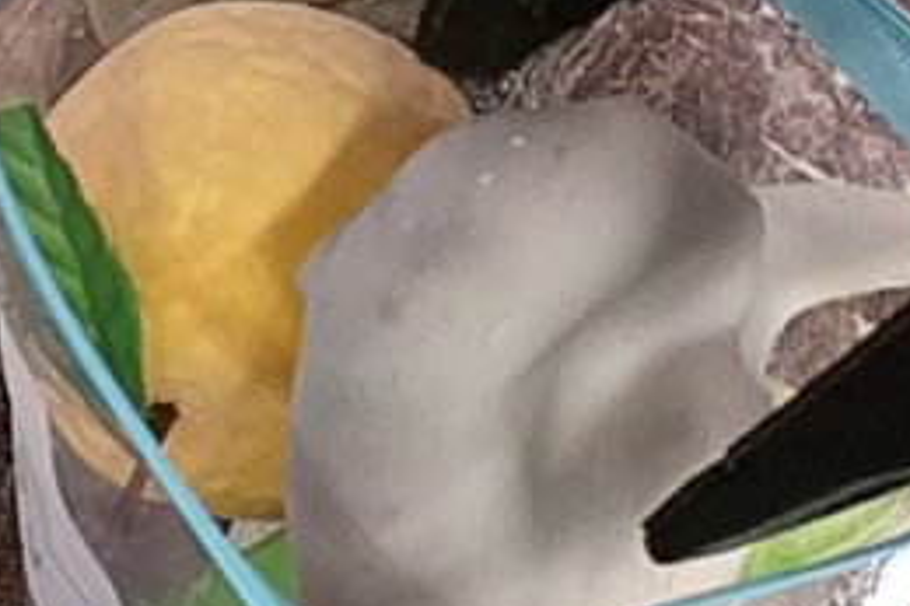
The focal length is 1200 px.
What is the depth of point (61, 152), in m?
0.152
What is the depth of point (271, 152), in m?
0.146
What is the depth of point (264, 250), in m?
0.143
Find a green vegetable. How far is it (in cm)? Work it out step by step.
Pixel: (68, 232)
Edges: (1, 112), (143, 370)
Apparent size = √((143 - 1)² + (370 - 112)²) = 294 px
True size ≈ 3.6 cm
Depth = focal length × true size / apparent size = 1200 × 3.6 / 294 = 14.7 cm
